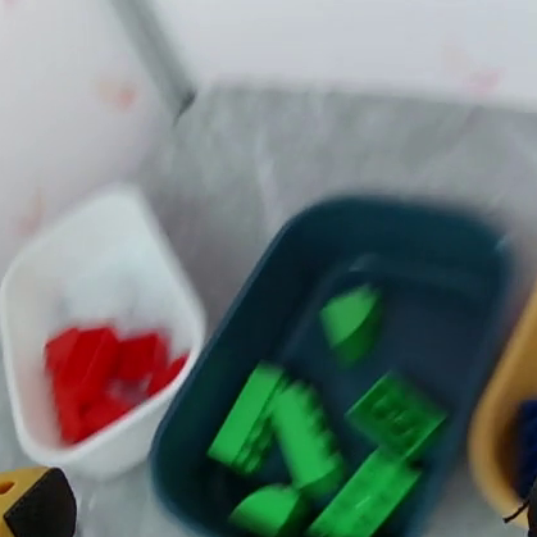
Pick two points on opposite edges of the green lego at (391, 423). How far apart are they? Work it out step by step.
True span: about 3.9 cm
Opposite edges: (377, 443), (416, 390)
Apparent span = sqrt((416 - 377)^2 + (443 - 390)^2) = 66 px
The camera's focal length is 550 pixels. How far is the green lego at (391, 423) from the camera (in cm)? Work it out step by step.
Distance = focal length * true span / apparent span = 550 * 3.9 / 66 = 32.5 cm
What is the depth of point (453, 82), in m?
0.501
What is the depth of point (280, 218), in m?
0.481
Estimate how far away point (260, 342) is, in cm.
36.3
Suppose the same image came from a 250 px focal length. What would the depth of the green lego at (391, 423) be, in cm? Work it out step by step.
Distance = focal length * true span / apparent span = 250 * 3.9 / 66 = 14.8 cm
